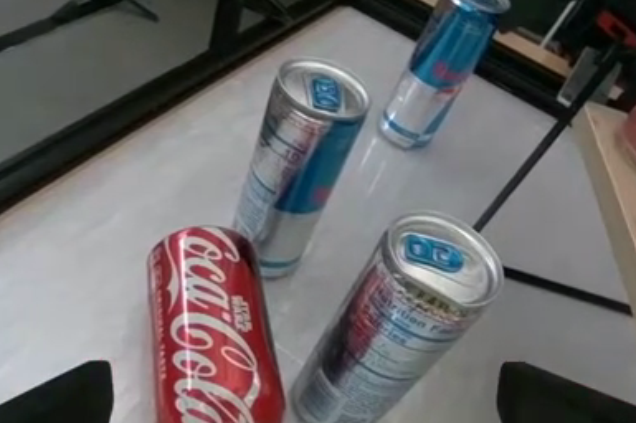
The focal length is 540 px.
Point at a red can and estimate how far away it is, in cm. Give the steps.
Position in the image: (220, 392)
Endpoints: (154, 352), (271, 345)
Size in pixels = sqrt((271 - 154)**2 + (352 - 345)**2) = 117 px
Actual size ~ 5.7 cm
Depth = focal length * actual size / size in pixels = 540 * 5.7 / 117 = 26.3 cm
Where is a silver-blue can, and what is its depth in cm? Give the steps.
Position in the image: (458, 30)
Endpoints: (414, 49), (467, 78)
Size in pixels = sqrt((467 - 414)**2 + (78 - 49)**2) = 60 px
Actual size ~ 5.0 cm
Depth = focal length * actual size / size in pixels = 540 * 5.0 / 60 = 45.0 cm
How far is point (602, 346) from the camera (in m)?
0.408
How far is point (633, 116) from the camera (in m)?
0.283
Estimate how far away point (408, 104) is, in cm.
47.1
